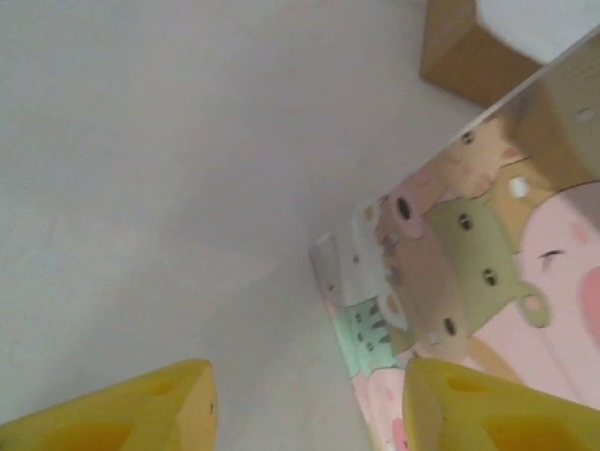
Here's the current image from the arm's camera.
Operator: Any idea how far point [553, 198] is from point [364, 95] (centimeters)?
Robot: 19.9
Operator: What's the straight distance from point [312, 316] over to point [199, 102] (centimeters)?
Robot: 12.4
Operator: Depth order question: does point [12, 442] come after point [271, 250] going away from the camera?
Robot: no
Operator: how far is it point [271, 250] to point [322, 221]
Answer in centimeters.
Robot: 3.3
